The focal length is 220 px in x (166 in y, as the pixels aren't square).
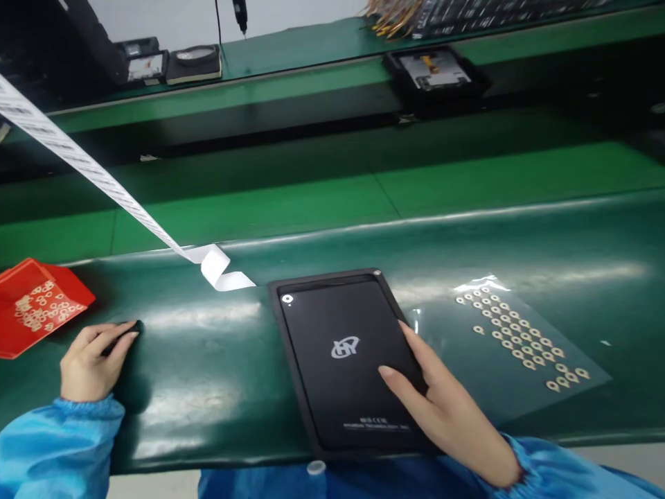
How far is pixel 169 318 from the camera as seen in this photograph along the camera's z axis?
0.852ft

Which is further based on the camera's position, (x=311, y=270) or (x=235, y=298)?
(x=311, y=270)

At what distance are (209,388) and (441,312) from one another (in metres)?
0.330

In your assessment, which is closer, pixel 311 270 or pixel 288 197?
pixel 311 270

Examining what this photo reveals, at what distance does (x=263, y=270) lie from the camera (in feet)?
1.063

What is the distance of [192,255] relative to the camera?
26.5 cm

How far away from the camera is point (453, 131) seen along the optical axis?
54.1cm

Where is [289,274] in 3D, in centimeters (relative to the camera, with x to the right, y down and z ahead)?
(-6.3, 5.1, 33.3)

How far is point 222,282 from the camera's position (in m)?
0.276

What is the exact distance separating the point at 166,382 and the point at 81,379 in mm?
98

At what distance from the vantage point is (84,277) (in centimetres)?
24.6

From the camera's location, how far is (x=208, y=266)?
0.265 meters

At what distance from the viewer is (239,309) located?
0.294m

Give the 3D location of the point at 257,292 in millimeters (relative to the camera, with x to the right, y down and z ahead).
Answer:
(-106, 85, 310)

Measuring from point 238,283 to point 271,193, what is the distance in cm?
23.6

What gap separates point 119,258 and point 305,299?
32.5 cm

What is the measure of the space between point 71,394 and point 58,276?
201 millimetres

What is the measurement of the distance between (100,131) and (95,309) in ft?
2.107

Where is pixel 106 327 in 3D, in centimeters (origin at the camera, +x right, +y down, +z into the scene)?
(-29.0, 14.4, 20.9)

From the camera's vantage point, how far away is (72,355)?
0.549 feet

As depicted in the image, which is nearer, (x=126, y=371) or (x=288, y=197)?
(x=126, y=371)
